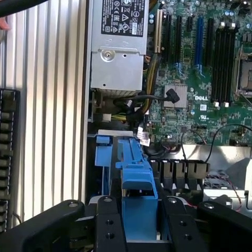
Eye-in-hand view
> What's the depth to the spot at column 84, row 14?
407 millimeters.
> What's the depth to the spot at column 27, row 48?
401 millimeters.
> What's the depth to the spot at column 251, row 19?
414 millimeters.
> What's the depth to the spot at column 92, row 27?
244 millimeters.
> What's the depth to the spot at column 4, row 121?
376 millimeters.
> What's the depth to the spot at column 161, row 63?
404 millimeters.
